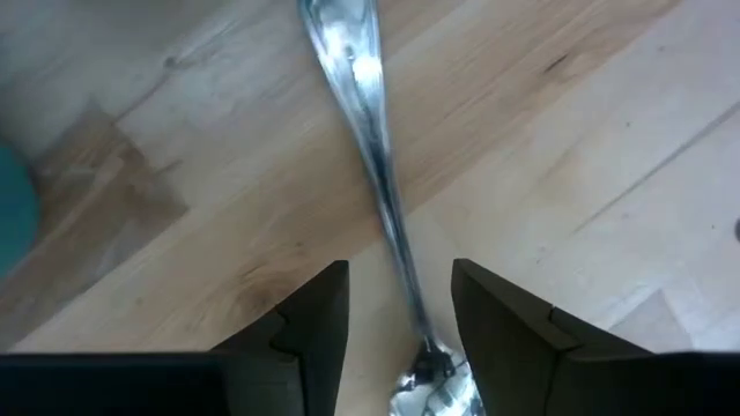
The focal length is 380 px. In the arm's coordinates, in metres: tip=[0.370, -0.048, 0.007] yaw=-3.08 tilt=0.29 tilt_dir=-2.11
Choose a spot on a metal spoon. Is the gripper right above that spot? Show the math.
Metal spoon: at (370, 151)
Going straight down, the gripper lands at: (393, 262)
Offset right in the picture: about -0.008 m
Offset up in the picture: about 0.038 m
Picture right, in the arm's axes = (cos(yaw), sin(yaw)) = (cos(-3.08), sin(-3.08)) = (-0.998, -0.062)
Picture up, in the arm's axes = (-sin(yaw), cos(yaw)) = (0.062, -0.998)
Move = offset right * picture right + offset up * picture up = -0.008 * (-0.998, -0.062) + 0.038 * (0.062, -0.998) = (0.010, -0.037) m
New position = tip + move = (0.370, -0.048) + (0.010, -0.037) = (0.380, -0.085) m
Distance to move = sqrt(0.010^2 + (-0.037)^2) = 0.038 m
Lined up (within 0.02 m)? 0.038 >= 0.02, so no
